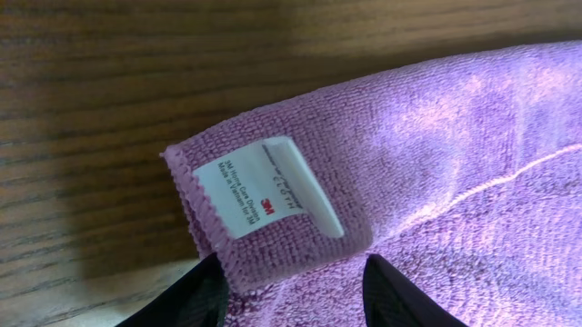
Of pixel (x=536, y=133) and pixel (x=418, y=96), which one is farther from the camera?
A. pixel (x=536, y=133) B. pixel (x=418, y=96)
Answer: A
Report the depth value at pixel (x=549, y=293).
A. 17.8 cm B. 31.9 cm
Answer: A
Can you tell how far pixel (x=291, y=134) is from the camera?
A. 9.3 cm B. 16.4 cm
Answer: A
